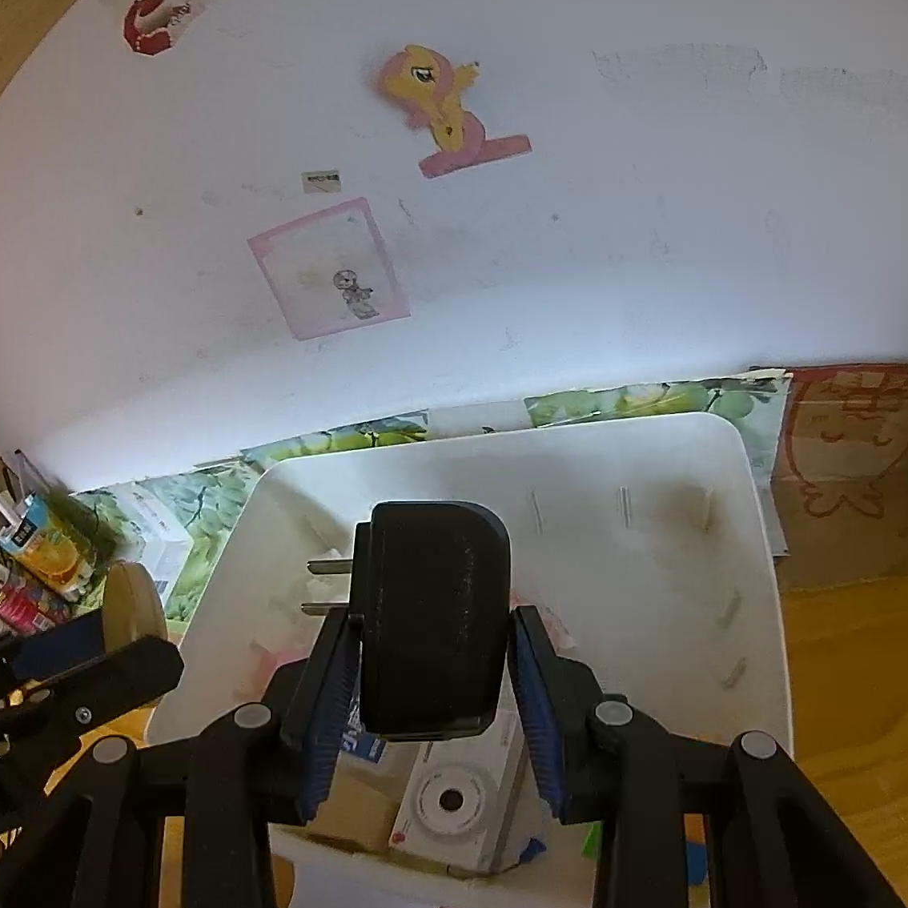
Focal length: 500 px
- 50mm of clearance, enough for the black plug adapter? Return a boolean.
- True
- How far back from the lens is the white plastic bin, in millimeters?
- About 303mm.
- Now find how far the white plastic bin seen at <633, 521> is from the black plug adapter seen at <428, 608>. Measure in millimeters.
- I get 232mm.
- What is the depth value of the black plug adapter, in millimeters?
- 112mm, roughly.
